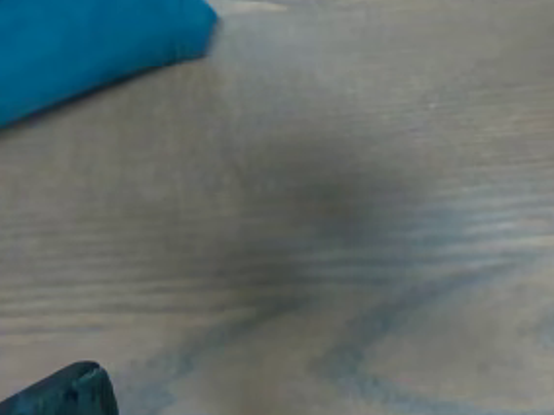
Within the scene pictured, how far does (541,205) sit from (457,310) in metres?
0.075

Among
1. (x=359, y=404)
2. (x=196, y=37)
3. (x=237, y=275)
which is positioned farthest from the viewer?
(x=196, y=37)

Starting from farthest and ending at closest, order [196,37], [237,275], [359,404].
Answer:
[196,37]
[237,275]
[359,404]

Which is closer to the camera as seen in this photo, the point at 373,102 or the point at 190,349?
the point at 190,349

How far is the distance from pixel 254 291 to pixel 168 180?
77mm

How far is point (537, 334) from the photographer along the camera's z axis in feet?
0.964

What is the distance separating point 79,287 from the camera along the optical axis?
0.329 meters

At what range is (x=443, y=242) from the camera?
1.042ft

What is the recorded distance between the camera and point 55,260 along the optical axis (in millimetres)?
336

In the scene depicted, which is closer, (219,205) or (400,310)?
(400,310)

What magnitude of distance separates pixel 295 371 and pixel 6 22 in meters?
0.210

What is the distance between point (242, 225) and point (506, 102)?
0.163m

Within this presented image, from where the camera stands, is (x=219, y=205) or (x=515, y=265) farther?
(x=219, y=205)

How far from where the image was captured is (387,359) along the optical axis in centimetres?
29.8

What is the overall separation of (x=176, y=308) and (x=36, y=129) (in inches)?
5.07

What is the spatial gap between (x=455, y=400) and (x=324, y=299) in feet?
0.256

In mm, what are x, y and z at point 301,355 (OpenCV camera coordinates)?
(13, 69, 304)

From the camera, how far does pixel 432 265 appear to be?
314 mm

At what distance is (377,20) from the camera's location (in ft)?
1.242

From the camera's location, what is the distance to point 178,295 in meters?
0.323

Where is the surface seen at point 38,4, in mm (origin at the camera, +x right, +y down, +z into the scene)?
(-111, -97, 326)

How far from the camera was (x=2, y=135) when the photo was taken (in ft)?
1.208

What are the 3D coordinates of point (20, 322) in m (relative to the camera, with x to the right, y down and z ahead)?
(-0.114, 0.052, 0.325)
